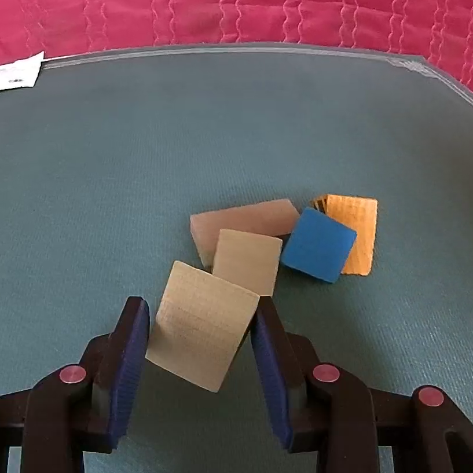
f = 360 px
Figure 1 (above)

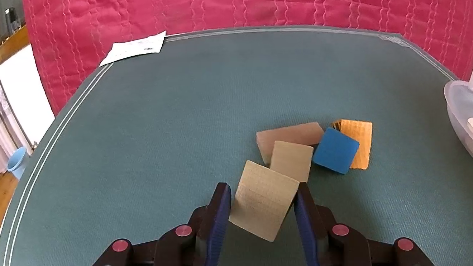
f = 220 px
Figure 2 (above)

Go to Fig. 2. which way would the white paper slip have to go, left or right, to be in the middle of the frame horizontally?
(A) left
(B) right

B

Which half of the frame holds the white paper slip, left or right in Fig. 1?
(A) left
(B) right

A

